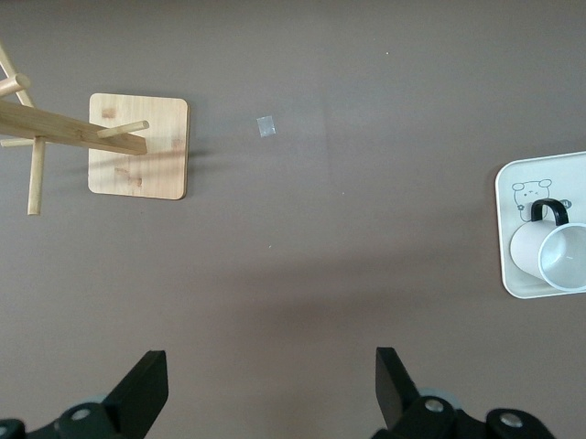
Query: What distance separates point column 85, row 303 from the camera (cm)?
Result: 61 centimetres
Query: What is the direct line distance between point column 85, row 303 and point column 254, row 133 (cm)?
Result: 41 centimetres
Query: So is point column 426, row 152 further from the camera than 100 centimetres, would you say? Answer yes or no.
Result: No
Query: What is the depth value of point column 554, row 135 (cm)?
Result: 54 centimetres
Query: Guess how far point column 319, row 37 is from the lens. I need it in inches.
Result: 21 inches
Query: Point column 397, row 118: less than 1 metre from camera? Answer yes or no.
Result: Yes
